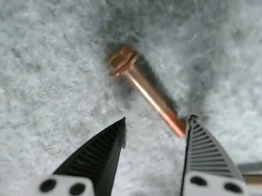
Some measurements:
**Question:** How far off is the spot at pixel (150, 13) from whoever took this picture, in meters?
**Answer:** Estimated at 0.101 m.

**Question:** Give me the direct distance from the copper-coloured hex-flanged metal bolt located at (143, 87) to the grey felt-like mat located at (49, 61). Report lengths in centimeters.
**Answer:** Somewhere around 6.3 cm.

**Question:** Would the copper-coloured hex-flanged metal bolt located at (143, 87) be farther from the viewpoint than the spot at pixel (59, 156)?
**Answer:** no

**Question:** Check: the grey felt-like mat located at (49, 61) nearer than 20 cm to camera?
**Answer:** yes

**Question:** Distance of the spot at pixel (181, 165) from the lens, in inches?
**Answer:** Around 5.9 in.

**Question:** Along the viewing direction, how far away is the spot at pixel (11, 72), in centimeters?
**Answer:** About 12.6 cm from the camera.

